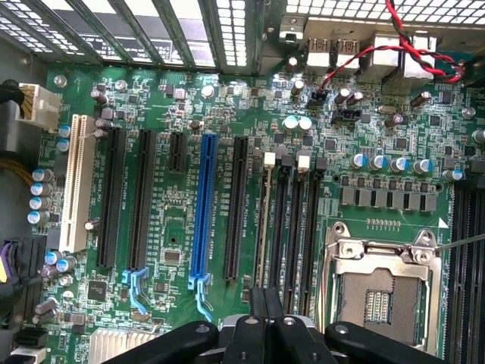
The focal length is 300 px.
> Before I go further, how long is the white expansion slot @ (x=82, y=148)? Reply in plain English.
The length of the white expansion slot @ (x=82, y=148) is about 8.5cm.
